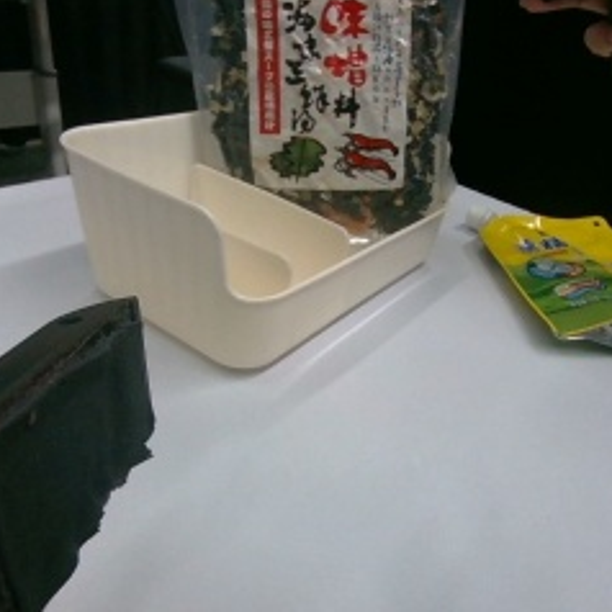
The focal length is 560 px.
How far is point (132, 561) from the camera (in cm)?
19.7
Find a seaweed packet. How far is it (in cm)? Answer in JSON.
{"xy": [325, 68], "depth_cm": 33.6}
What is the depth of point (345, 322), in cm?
34.8
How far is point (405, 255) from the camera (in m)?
0.383
